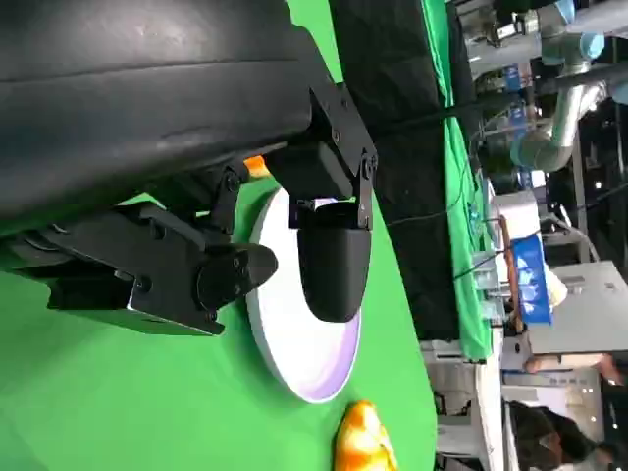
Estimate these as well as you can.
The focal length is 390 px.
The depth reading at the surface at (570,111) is 132.2 cm.
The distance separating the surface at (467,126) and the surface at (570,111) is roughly 49.7 cm.
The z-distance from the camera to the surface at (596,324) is 127.6 cm.
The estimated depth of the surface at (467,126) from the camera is 111.9 cm.
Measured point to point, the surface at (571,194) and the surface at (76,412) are 619.3 cm apart.
